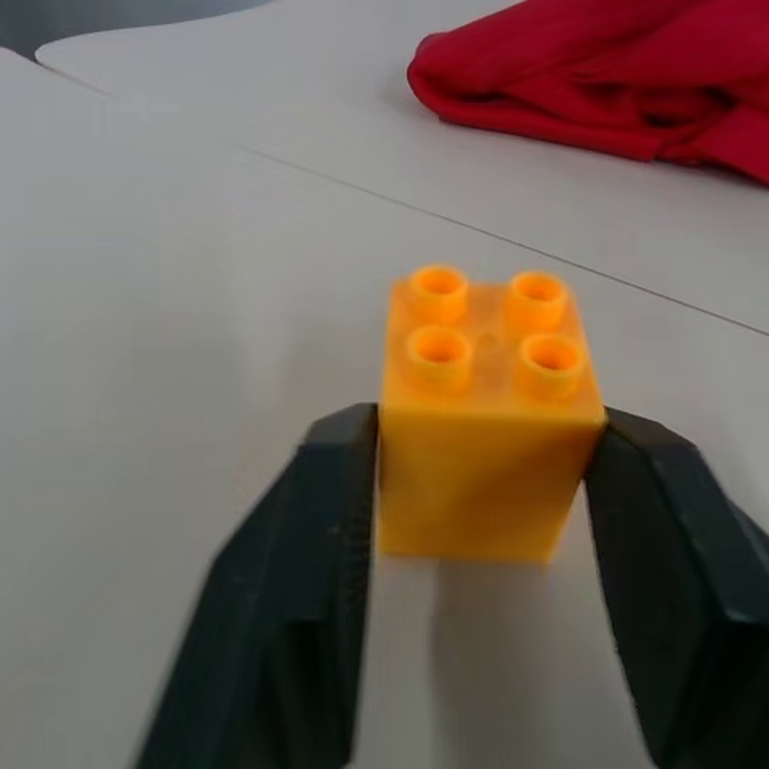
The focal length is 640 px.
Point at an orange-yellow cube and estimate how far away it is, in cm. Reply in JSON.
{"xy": [491, 415], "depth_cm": 8.7}
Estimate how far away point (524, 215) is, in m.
0.205
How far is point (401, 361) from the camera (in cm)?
9.3
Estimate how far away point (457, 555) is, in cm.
10.1
